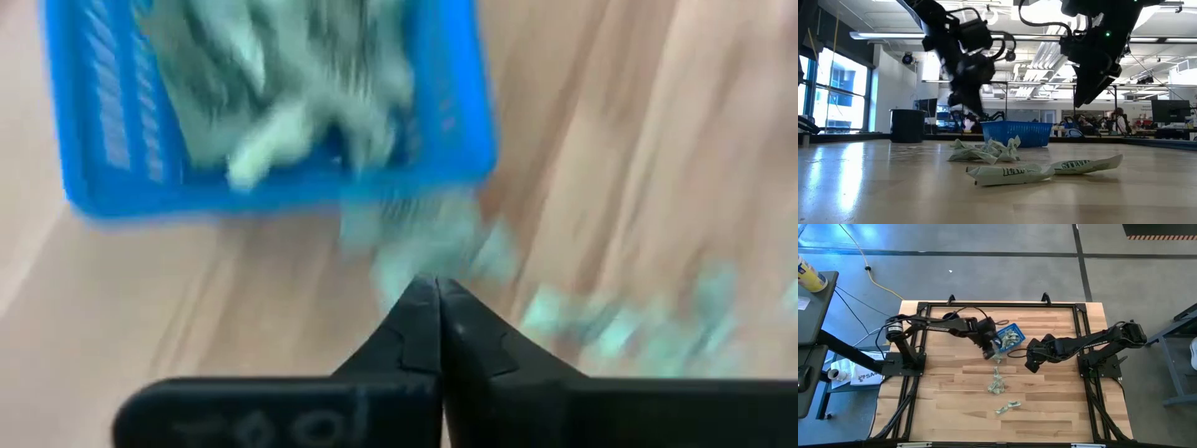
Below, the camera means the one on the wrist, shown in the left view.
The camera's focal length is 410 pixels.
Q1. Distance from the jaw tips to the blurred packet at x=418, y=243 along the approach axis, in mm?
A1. 69

